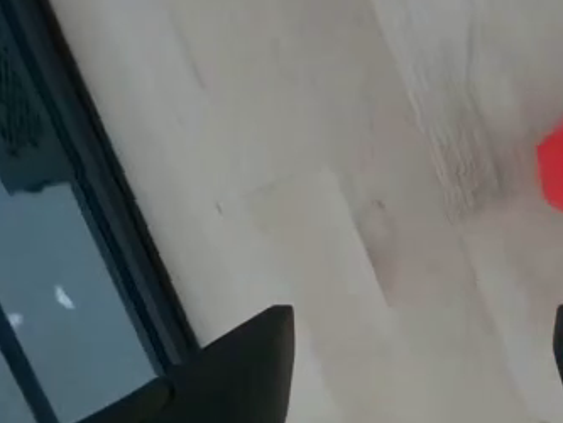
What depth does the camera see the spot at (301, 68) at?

about 263mm

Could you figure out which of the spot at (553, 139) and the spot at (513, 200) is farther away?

the spot at (513, 200)

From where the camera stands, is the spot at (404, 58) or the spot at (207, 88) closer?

the spot at (404, 58)

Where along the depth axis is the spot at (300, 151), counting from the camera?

about 271mm

